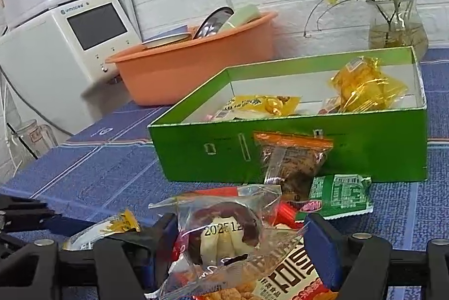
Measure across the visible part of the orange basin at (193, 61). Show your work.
Real size ≈ 30.9 cm
Edge pixels: (124, 82), (273, 44)
Apparent size = √((273 - 124)² + (82 - 44)²) = 154 px
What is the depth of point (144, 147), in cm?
52.6
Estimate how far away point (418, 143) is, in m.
0.274
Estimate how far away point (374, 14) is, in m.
0.592
